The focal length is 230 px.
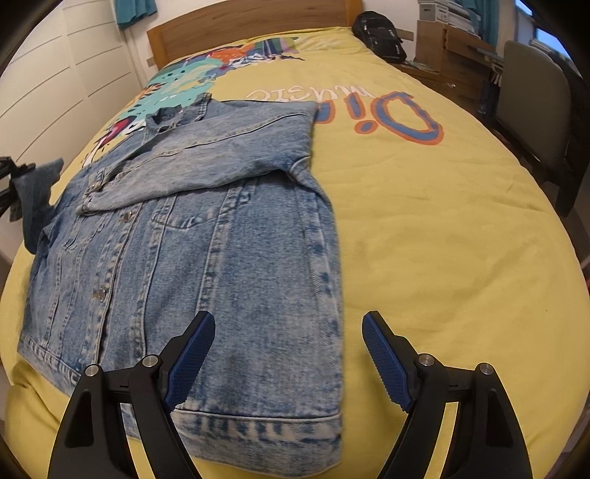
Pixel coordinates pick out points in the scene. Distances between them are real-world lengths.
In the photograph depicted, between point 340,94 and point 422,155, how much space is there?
0.256 metres

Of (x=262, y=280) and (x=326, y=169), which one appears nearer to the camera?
(x=262, y=280)

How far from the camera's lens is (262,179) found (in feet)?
0.739

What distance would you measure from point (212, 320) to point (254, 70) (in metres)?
0.862

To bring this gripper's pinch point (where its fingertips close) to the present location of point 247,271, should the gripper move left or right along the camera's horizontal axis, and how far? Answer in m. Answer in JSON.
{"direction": "left", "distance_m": 0.034}

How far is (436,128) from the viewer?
28.1 cm

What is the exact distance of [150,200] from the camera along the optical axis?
0.793 ft

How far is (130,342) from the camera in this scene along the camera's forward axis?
0.485ft

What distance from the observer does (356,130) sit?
277 millimetres

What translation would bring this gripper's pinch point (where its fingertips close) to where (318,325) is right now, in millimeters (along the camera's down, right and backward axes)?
(10, 16, -9)

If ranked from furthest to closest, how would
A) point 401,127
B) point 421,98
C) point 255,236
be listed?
1. point 421,98
2. point 401,127
3. point 255,236

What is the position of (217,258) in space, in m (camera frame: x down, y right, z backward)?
(0.005, -0.060, -0.181)

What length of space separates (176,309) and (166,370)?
0.105m

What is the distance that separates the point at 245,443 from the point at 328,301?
0.108 meters

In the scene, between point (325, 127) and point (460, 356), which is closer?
point (460, 356)

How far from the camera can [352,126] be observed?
0.934 ft

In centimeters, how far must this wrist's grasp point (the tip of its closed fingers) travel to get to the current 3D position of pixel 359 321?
5.1

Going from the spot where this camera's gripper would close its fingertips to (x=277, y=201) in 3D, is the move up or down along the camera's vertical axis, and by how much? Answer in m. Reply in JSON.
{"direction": "up", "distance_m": 0.082}

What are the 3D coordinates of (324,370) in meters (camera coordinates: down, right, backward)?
(0.070, 0.020, -0.119)

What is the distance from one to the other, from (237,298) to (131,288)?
0.370 feet

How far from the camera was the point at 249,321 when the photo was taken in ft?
0.499

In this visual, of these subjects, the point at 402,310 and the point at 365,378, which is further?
the point at 402,310

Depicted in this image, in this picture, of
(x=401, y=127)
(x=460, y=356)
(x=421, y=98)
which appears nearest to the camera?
(x=460, y=356)

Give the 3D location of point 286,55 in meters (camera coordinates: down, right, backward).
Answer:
(-0.929, -0.021, -0.780)

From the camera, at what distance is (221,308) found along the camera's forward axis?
0.158 m

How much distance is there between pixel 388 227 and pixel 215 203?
0.164 m

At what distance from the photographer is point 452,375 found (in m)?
0.062
